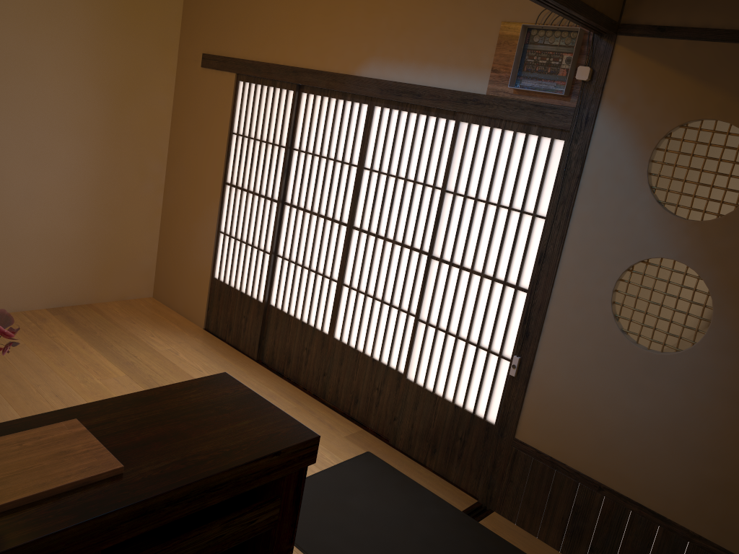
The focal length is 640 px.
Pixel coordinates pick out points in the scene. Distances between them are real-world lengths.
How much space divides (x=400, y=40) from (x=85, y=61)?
246 cm

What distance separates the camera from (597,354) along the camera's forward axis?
2.98 meters

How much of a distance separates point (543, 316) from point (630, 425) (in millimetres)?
623

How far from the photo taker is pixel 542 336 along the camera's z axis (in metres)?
3.16

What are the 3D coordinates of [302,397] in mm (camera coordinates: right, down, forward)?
(-450, 930, 4268)

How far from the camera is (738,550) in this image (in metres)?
2.63

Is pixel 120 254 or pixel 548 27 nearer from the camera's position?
pixel 548 27

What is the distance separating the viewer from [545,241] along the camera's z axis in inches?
123

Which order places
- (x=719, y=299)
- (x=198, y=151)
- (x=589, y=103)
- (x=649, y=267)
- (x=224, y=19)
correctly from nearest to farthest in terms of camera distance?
(x=719, y=299), (x=589, y=103), (x=649, y=267), (x=224, y=19), (x=198, y=151)

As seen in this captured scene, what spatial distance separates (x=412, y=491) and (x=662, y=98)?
2298 mm

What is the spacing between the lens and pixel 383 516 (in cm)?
318

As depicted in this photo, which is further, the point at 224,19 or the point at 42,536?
the point at 224,19

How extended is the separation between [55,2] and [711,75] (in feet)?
13.4

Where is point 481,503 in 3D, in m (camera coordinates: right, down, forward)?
(0.60, 1.32, 3.45)

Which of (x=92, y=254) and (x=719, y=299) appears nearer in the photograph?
(x=719, y=299)

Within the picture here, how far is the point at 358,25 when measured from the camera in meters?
3.85

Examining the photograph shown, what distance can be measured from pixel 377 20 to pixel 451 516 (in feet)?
9.13

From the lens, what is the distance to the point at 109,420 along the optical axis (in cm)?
179

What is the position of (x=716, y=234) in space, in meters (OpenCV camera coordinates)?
(1.42, -0.10, 2.62)

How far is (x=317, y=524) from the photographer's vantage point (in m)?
3.03

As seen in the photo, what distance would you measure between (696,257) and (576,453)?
1090 mm

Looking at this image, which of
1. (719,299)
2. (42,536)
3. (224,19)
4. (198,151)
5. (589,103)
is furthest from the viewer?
(198,151)

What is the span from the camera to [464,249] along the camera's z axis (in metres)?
3.46
